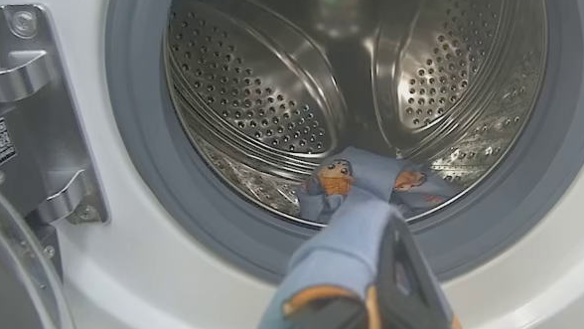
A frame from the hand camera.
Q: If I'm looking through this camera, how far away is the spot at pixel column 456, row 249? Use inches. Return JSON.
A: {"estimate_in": 15.0}
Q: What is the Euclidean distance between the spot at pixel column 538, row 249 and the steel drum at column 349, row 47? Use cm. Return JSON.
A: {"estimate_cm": 38.6}
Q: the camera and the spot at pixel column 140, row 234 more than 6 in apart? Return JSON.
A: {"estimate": true}
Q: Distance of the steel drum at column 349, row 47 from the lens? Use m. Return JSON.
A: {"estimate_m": 0.658}
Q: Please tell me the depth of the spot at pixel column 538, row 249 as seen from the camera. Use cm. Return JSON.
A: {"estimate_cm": 37.7}
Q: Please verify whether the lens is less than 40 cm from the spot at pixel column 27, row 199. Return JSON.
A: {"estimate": true}
